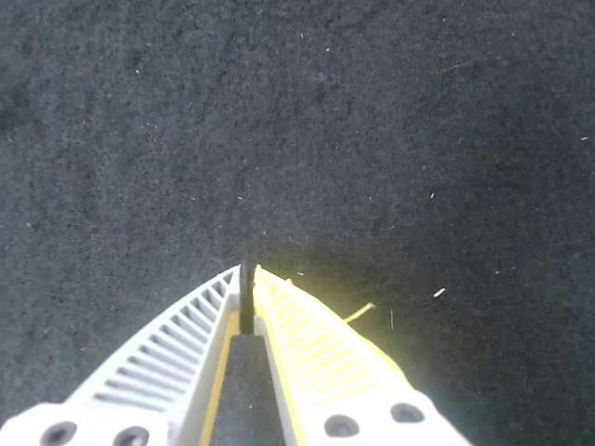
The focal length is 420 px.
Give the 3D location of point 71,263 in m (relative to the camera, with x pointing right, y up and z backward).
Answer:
(-0.072, -0.016, -0.142)

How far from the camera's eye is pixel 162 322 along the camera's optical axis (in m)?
0.100

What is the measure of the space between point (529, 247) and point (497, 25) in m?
0.081

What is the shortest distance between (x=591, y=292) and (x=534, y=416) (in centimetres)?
4.4

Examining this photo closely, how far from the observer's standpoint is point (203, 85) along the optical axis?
0.152 m

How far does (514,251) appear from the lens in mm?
139

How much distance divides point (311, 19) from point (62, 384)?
15.1 centimetres

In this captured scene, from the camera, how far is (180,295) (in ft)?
0.456

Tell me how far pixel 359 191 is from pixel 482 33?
74 millimetres

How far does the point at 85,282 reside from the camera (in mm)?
141

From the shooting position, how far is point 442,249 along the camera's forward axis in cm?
14.0

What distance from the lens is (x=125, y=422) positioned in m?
0.070

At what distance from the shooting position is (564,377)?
0.132 m

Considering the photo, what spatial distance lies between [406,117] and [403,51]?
25 mm

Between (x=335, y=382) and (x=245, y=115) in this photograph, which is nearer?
(x=335, y=382)

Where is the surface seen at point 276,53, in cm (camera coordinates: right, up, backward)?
(-0.3, 5.9, -15.4)

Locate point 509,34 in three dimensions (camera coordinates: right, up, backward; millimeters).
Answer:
(81, 66, -153)

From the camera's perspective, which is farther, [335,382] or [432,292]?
[432,292]

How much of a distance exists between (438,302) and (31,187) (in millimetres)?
143

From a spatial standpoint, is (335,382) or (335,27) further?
(335,27)

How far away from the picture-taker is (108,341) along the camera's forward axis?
0.137 metres
